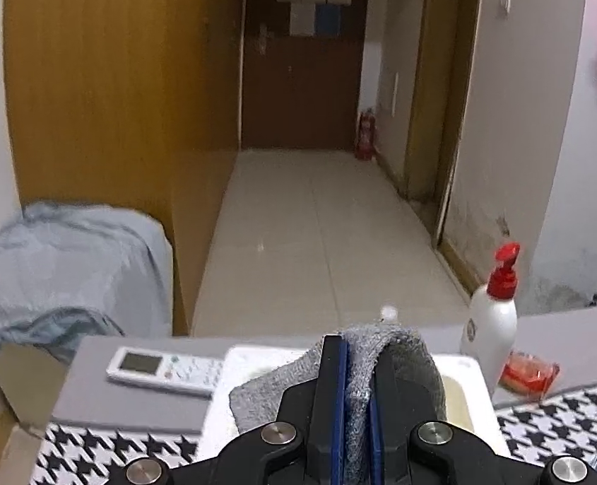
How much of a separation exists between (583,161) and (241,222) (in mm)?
1877

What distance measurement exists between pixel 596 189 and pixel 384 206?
64.72 inches

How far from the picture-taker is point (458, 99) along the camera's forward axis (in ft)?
6.969

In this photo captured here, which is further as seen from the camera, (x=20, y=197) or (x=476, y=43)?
(x=476, y=43)

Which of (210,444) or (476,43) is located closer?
(210,444)

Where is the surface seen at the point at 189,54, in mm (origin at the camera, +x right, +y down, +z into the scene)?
(-432, -710, 1518)

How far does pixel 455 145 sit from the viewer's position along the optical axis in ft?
7.032

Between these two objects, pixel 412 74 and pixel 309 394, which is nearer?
pixel 309 394

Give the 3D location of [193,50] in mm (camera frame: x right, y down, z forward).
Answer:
(-431, -749, 1570)

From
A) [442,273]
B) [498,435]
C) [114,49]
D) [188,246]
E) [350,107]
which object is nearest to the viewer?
[498,435]

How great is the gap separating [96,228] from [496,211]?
5.021 ft

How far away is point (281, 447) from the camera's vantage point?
0.075 metres

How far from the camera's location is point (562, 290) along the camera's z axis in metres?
1.500

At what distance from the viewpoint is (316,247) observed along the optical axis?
2.351 m

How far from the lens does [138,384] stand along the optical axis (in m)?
0.453

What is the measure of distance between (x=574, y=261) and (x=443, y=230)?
890 millimetres

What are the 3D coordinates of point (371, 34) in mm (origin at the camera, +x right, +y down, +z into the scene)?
(601, -1814, 3442)

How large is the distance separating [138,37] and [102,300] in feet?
2.451

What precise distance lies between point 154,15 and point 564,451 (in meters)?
1.351

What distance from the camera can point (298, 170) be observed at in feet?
11.337

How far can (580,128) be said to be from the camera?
3.907ft

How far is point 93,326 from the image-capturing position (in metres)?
0.967

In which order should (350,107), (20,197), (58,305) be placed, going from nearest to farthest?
(58,305)
(20,197)
(350,107)
